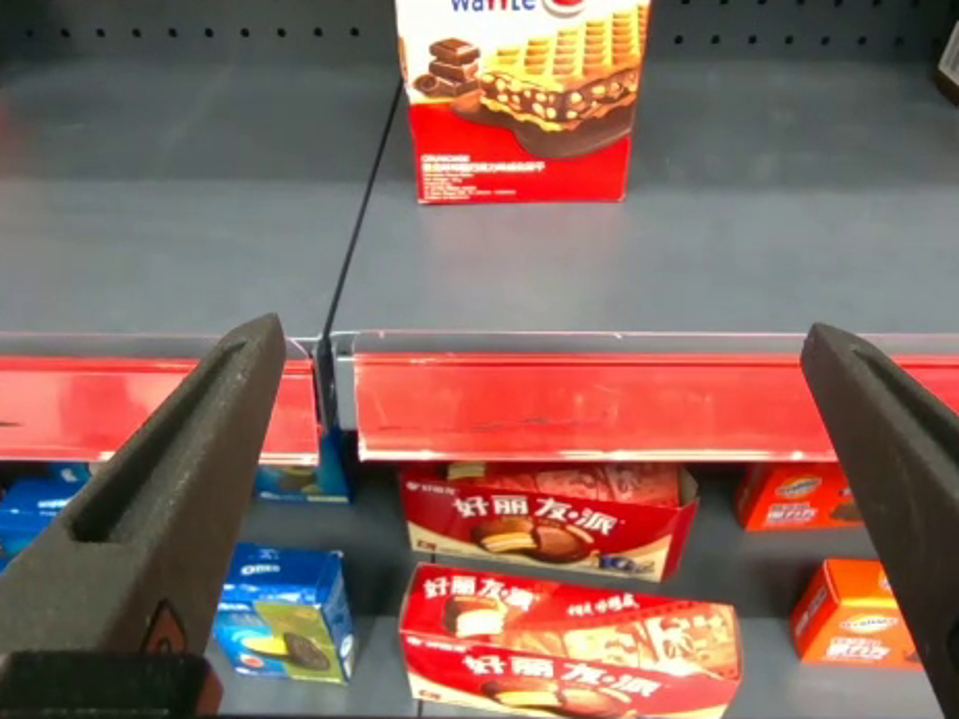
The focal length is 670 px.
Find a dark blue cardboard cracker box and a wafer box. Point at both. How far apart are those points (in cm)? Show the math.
Dark blue cardboard cracker box: pixel (284, 630), depth ~ 51.9 cm
Wafer box: pixel (525, 647), depth ~ 48.6 cm
Difference across the image ~ 18.5 cm
Depth difference = 51.9 - 48.6 = 3.3 cm
Distance = sqrt(difference across the image**2 + depth difference**2) = sqrt(18.5**2 + 3.3**2) = 18.8 cm
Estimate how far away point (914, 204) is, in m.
0.334
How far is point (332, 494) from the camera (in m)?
0.695
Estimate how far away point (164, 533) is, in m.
0.075
